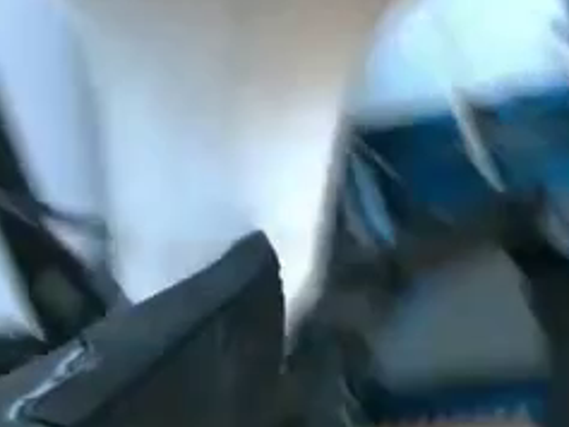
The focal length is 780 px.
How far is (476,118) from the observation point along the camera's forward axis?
2.537 m

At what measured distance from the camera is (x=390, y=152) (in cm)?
282.6

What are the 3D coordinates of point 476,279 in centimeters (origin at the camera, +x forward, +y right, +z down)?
(115.1, 28.7, 10.0)

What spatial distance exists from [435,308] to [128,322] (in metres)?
1.069

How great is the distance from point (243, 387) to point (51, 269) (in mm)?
598

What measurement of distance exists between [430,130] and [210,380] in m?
2.684

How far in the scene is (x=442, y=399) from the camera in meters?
0.954

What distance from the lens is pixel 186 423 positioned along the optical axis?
0.083m

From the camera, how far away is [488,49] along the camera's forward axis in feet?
7.755

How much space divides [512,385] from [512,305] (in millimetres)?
158

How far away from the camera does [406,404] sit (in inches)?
38.03

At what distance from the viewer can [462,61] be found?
243.1 centimetres

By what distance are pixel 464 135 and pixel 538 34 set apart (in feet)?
1.496

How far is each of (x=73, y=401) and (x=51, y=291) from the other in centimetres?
62.4

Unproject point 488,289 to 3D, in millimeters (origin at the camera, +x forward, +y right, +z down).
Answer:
(1113, 295, 111)

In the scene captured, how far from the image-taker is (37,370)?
0.252 feet

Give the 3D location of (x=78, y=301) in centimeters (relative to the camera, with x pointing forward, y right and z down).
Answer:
(67.1, -15.5, 6.6)

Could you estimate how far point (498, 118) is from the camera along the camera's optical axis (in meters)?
2.491
